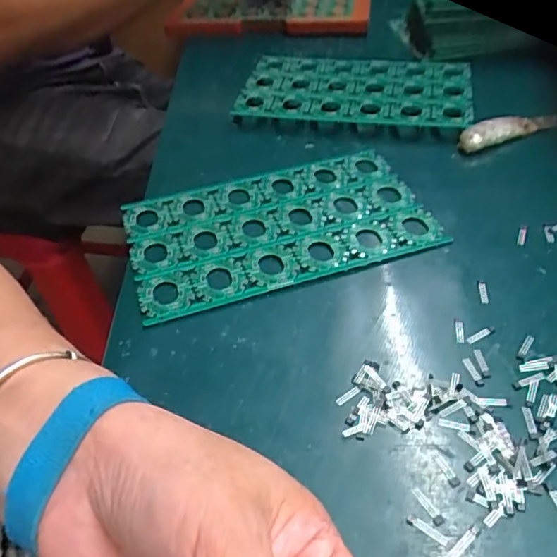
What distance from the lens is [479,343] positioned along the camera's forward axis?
0.299m

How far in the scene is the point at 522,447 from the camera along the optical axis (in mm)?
248

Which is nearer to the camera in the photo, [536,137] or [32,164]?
[536,137]

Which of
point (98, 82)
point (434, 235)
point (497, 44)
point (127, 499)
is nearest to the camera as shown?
point (127, 499)

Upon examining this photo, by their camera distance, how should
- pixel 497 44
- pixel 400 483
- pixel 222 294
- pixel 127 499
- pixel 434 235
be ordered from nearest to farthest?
pixel 127 499 → pixel 400 483 → pixel 222 294 → pixel 434 235 → pixel 497 44

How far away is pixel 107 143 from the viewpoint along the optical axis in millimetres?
685

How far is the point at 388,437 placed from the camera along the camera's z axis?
26.2 cm

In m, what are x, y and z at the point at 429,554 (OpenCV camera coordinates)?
(0.062, 0.114, 0.222)

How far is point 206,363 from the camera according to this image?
299mm

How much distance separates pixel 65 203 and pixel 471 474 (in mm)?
667

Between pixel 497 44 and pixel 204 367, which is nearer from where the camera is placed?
pixel 204 367

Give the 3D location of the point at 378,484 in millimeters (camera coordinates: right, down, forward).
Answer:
(45, 94, 244)

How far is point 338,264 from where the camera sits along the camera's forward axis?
349mm

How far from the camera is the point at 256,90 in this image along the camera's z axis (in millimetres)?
538

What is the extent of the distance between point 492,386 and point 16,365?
0.743 feet

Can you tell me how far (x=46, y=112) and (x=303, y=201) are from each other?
454 mm

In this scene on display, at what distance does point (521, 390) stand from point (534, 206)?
0.535 ft

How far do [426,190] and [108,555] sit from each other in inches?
13.05

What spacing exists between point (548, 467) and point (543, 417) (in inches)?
1.08

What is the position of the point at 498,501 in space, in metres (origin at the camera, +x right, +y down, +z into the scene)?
(0.096, 0.097, 0.235)

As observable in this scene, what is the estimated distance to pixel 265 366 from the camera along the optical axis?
29.7 centimetres

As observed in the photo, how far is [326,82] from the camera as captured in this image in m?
0.553

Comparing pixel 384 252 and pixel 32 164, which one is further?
pixel 32 164
